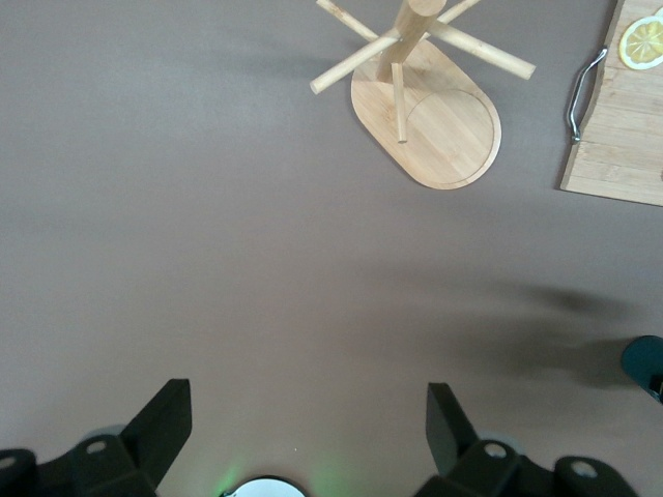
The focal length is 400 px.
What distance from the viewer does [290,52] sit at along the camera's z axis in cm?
51.1

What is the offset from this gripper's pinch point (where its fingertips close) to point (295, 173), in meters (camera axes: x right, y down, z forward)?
(-0.043, -0.171, 0.388)

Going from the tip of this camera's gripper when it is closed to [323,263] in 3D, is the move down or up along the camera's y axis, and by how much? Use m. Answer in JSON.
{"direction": "up", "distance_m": 0.047}

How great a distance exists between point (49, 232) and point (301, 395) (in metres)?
0.453

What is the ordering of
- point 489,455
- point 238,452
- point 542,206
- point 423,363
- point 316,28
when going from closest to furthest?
point 489,455
point 316,28
point 542,206
point 423,363
point 238,452

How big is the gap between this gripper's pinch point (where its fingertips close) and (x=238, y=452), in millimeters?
607

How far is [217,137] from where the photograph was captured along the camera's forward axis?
542mm

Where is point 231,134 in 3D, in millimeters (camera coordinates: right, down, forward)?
(-139, -160, 540)

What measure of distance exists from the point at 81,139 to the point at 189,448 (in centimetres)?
51.9

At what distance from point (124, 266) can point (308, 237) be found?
0.914 ft

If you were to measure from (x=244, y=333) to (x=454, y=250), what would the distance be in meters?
0.338

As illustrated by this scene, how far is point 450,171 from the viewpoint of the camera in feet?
1.766

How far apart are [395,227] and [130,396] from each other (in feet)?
1.671

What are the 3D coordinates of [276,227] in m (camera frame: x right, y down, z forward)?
(-0.084, -0.037, 0.573)

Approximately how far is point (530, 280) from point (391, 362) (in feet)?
0.796

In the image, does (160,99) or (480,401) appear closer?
(160,99)

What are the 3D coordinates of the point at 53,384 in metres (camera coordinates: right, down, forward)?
(-0.462, 0.216, 0.653)

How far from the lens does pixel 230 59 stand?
0.515 meters

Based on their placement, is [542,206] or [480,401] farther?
[480,401]

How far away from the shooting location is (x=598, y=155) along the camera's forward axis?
1.708 ft

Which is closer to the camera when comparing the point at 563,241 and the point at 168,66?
the point at 168,66

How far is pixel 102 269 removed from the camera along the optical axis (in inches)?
23.51

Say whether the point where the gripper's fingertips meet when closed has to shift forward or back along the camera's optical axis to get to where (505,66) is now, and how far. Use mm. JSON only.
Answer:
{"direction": "forward", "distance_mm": 101}

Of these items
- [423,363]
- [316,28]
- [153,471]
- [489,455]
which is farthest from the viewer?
[423,363]

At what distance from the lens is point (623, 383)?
0.627m

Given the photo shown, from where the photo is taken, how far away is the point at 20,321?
2.045 ft

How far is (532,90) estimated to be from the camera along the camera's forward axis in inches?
20.33
